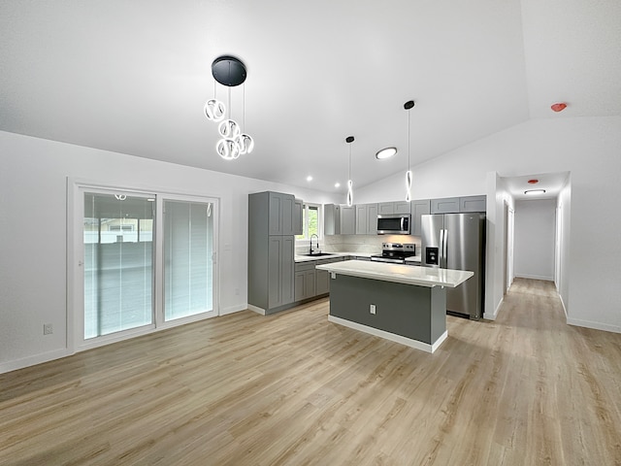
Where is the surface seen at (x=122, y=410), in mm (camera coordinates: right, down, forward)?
(-1583, 1493, 2184)

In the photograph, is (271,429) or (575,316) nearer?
(271,429)

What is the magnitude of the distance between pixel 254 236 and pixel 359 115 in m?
2.73

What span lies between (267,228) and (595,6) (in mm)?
4423

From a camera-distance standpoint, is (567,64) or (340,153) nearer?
(567,64)

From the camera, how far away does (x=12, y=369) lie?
2.74 metres

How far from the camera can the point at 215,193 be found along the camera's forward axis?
14.6ft

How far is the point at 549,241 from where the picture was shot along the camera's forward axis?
7770 millimetres

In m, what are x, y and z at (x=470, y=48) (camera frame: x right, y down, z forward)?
(1.65, -1.91, 2.68)

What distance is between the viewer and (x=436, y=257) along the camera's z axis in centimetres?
480

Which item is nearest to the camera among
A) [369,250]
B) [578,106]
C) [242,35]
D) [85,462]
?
[85,462]

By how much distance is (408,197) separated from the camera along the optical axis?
3.34m

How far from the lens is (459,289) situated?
14.8 ft

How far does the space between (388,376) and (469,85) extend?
12.0ft

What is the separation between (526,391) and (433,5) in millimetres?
3546

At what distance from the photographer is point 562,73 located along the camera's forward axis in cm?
313

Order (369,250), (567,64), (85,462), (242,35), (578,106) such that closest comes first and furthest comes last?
(85,462)
(242,35)
(567,64)
(578,106)
(369,250)

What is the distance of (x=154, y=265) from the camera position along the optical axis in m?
3.85

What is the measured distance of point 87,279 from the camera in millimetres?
3314

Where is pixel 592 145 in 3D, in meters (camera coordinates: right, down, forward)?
(4.39, -1.37, 4.04)

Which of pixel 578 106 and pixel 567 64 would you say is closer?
pixel 567 64

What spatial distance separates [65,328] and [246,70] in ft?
11.7

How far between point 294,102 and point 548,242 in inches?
351
